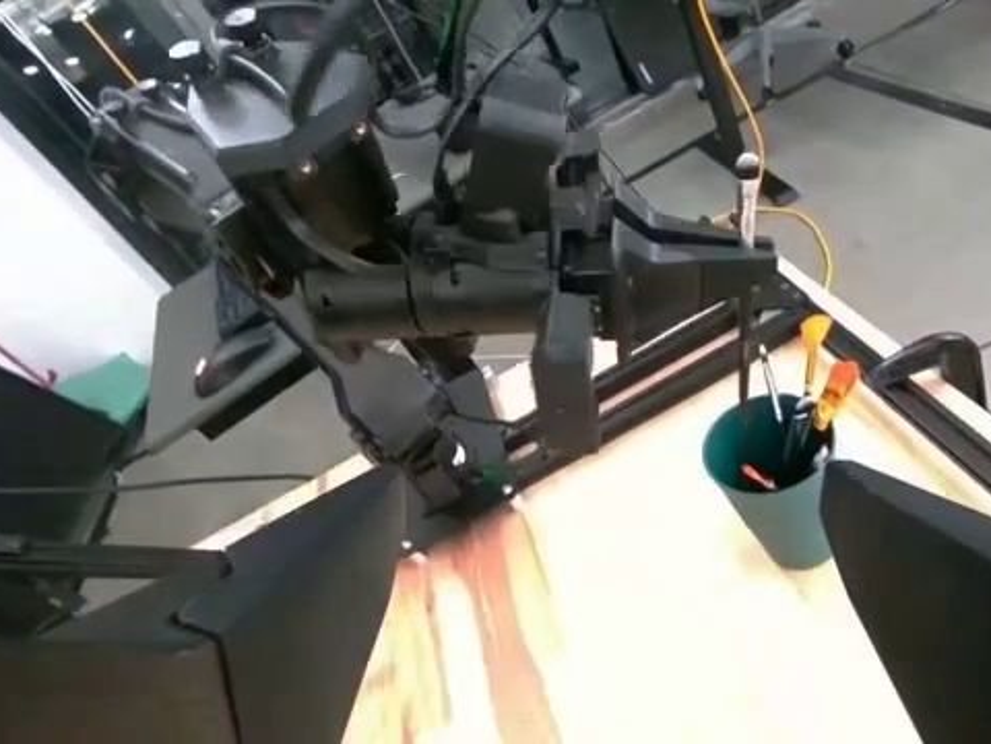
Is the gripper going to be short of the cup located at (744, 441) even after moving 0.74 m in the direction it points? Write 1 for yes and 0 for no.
0
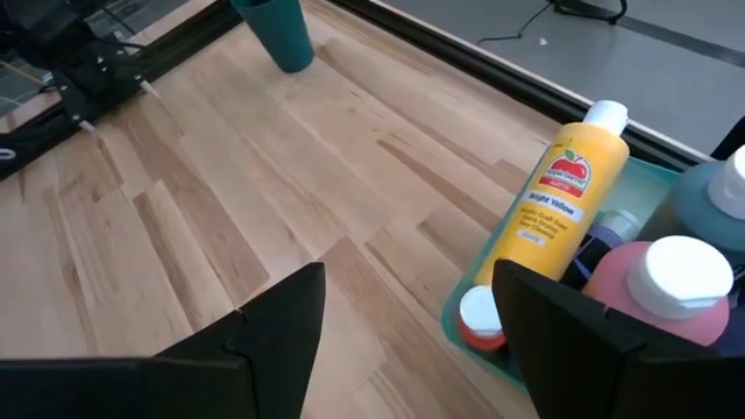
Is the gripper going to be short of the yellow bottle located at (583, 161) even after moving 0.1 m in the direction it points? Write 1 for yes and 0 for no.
1
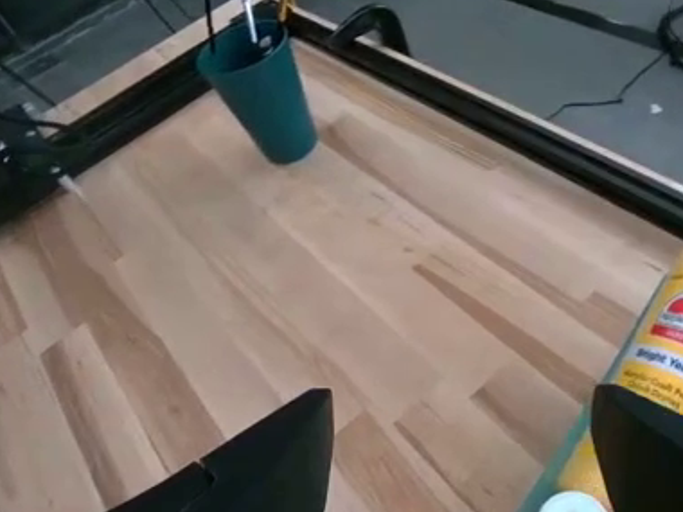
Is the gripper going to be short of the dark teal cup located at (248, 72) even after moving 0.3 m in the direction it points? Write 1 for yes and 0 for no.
1
